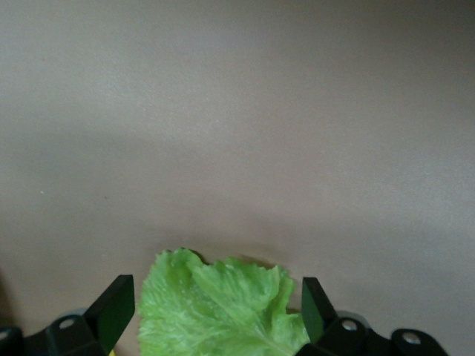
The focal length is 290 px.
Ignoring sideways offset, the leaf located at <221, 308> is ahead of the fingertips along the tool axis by 0.030 m.
